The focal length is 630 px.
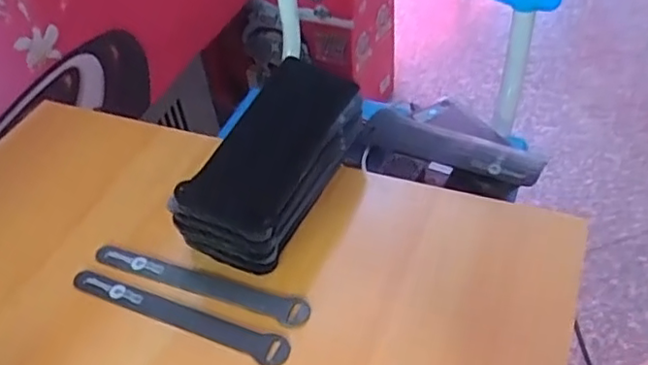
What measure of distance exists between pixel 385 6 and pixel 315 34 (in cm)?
18.6

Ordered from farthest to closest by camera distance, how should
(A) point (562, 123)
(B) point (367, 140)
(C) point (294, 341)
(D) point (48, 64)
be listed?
(A) point (562, 123) → (D) point (48, 64) → (B) point (367, 140) → (C) point (294, 341)

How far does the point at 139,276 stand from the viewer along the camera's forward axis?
0.536 m

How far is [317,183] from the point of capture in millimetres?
539

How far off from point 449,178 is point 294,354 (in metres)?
0.306

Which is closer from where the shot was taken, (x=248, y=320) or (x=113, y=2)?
(x=248, y=320)

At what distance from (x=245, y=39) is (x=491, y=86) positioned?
707 mm

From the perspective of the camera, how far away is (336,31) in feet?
4.452

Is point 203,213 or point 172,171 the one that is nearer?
point 203,213

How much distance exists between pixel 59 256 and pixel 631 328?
0.953 metres

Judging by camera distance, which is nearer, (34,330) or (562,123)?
(34,330)

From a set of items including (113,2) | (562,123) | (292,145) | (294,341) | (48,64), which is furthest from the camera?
(562,123)

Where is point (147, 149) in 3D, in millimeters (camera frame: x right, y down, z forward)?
(-178, -33, 632)

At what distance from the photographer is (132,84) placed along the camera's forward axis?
3.231 feet

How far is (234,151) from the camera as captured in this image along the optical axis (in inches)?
20.07

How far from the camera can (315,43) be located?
1453 mm

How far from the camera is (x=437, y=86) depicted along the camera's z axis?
5.593ft

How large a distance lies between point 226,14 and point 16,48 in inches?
13.59

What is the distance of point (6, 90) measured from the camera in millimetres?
787

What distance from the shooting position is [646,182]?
1461 millimetres

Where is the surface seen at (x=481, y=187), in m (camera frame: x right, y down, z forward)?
(0.171, 0.006, 0.680)

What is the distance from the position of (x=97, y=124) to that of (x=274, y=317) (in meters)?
0.330

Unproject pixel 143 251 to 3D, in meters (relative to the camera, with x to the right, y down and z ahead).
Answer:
(-0.163, 0.063, 0.565)
